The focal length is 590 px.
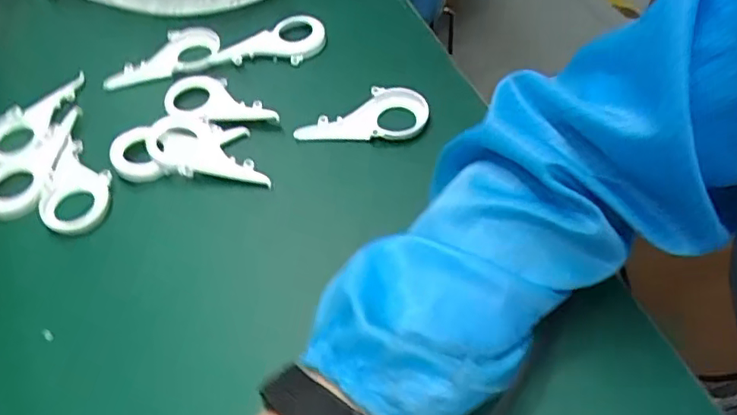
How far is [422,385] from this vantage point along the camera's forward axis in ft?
0.855

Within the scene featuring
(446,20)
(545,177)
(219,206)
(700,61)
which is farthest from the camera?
(446,20)

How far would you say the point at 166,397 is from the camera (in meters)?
0.459

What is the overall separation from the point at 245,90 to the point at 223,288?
0.529 ft

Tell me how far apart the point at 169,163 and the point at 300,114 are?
0.121 meters

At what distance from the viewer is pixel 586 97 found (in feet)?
0.980

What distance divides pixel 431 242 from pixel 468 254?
0.019m

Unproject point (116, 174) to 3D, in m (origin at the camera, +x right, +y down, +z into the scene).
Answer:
(-0.177, -0.023, 0.415)

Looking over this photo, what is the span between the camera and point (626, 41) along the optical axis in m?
0.280

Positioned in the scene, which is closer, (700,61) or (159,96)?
(700,61)

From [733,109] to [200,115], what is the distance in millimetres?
341

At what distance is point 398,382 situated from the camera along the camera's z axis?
26.1 centimetres

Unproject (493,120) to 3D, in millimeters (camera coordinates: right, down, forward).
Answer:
(64, -44, 301)

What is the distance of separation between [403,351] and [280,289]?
214mm

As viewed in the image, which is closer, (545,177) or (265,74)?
(545,177)

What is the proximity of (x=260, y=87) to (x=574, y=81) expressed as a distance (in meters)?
0.264

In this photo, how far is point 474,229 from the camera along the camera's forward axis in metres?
0.287

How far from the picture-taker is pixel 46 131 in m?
0.446

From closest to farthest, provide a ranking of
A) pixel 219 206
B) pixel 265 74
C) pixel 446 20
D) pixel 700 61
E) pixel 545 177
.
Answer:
pixel 700 61
pixel 545 177
pixel 219 206
pixel 265 74
pixel 446 20

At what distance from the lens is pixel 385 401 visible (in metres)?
0.260

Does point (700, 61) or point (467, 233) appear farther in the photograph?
point (467, 233)

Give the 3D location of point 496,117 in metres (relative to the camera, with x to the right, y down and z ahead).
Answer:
(0.065, -0.046, 0.301)

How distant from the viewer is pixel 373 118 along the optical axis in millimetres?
436
